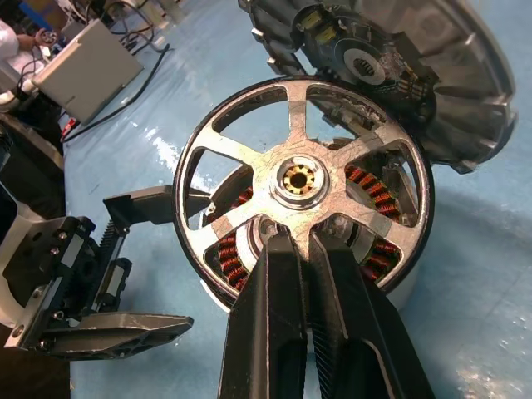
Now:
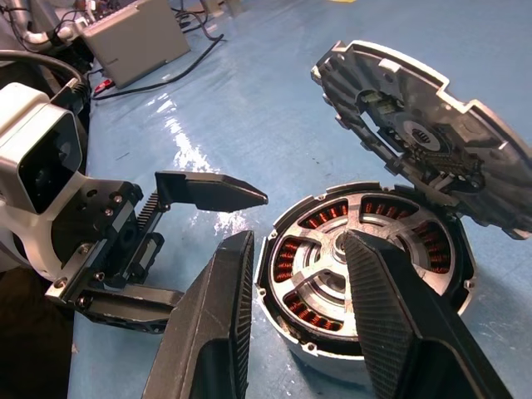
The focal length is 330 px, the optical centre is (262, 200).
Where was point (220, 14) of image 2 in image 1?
[166, 25]
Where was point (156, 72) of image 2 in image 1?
[116, 98]
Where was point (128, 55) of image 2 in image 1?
[83, 89]
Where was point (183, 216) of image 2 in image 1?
[152, 232]
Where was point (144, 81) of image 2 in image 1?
[106, 110]
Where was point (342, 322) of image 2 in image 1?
hidden
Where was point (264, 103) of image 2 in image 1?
[213, 99]
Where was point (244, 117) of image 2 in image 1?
[197, 118]
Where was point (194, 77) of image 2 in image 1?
[149, 93]
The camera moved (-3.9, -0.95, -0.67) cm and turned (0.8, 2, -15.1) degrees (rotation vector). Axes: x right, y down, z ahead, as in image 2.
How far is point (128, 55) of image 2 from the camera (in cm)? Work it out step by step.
In image 1: (83, 89)
Lens distortion: small
With the camera's turn undone = (83, 89) rotated by (-0.8, -2, 15.1) degrees = (104, 47)
Parallax in x = 104 - 128 = -24 px
Pixels from centre = 104 - 262 = -158 px
Depth = (focal length · move right - pixels from centre · move ahead) / parallax = (330 · (-3.9) - (-158) · (-0.67)) / (-24) = (-1287 - 105.86) / (-24) = -1392.86 / (-24) = 58.0 cm
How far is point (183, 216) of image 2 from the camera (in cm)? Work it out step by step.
In image 1: (152, 232)
Lens distortion: small
With the camera's turn undone = (152, 232) rotated by (-0.8, -2, 15.1) degrees = (134, 205)
Parallax in x = 134 - 183 = -49 px
Pixels from centre = 134 - 262 = -128 px
Depth = (focal length · move right - pixels from centre · move ahead) / parallax = (330 · (-3.9) - (-128) · (-0.67)) / (-49) = (-1287 - 85.76) / (-49) = -1372.76 / (-49) = 28.0 cm
